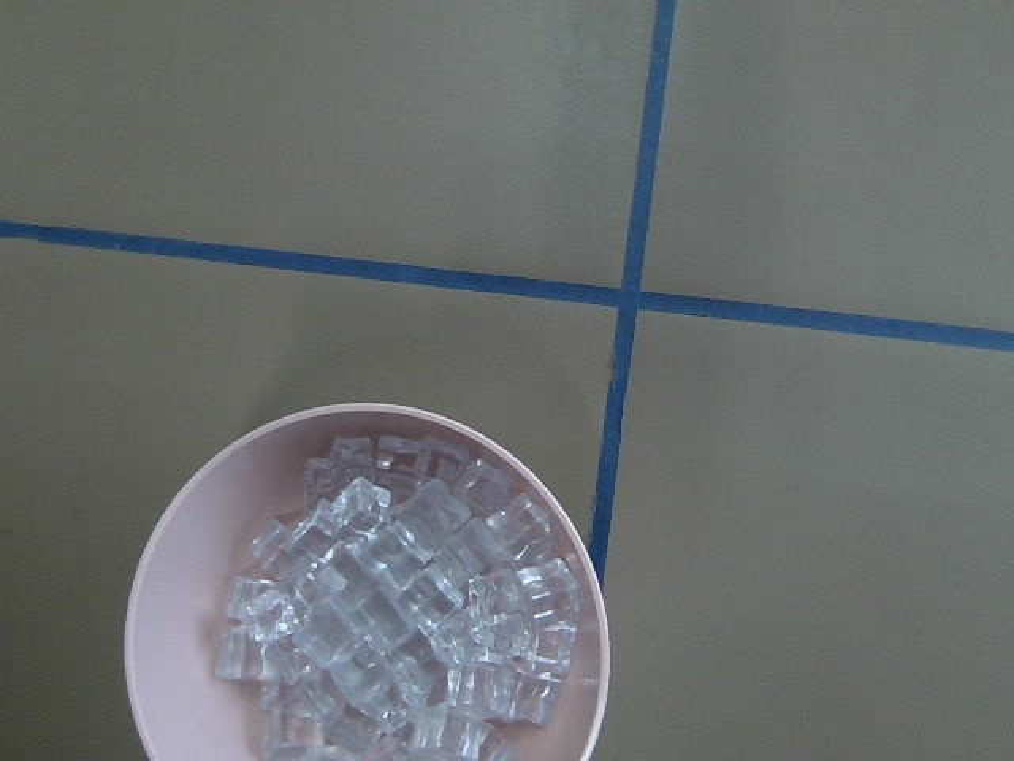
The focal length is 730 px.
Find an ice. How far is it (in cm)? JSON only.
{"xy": [484, 484], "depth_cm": 34.0}
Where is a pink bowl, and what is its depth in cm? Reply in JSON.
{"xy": [192, 717], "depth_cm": 33.0}
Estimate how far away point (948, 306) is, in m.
0.382
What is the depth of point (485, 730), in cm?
33.6
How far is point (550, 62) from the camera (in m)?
0.404
